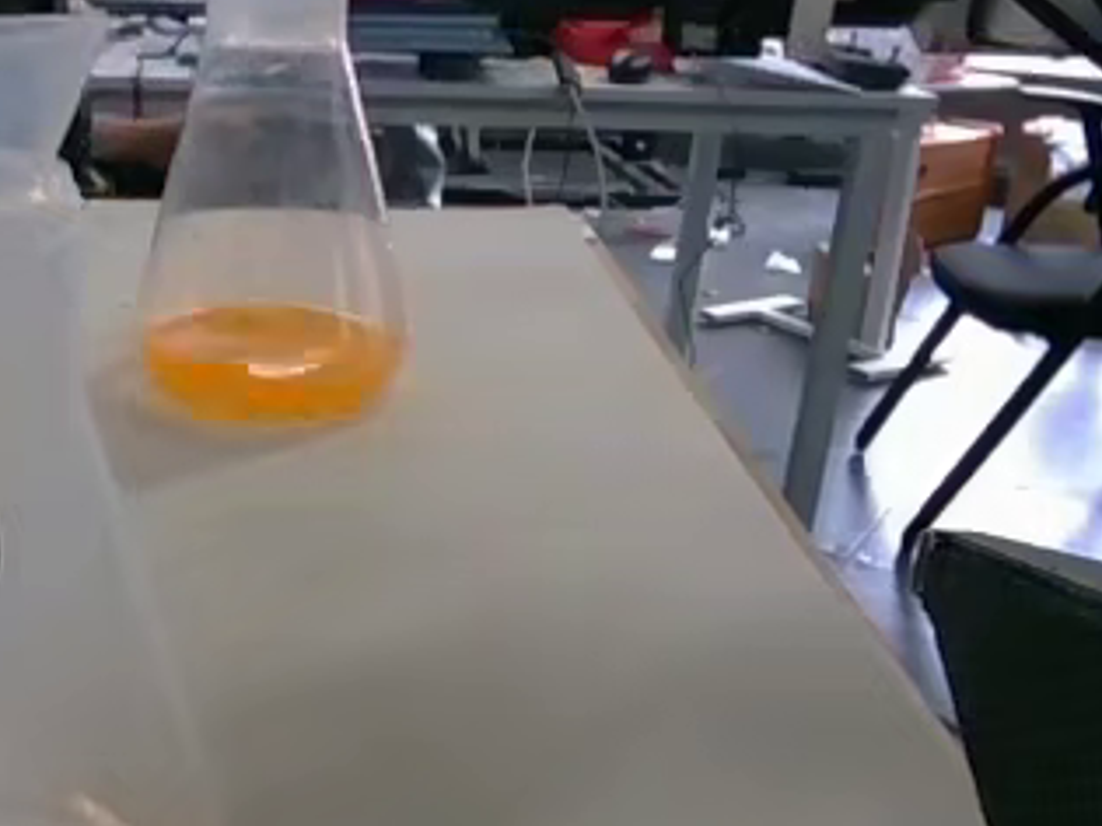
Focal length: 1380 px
The bottle located at x=271, y=285 lies at roughly 41 centimeters from the camera.
Along its longest axis, the orange liquid located at x=232, y=362 measures 8 centimeters.
The 3D distance between the bottle located at x=271, y=285 and the orange liquid located at x=232, y=362 comes to 3 centimeters.
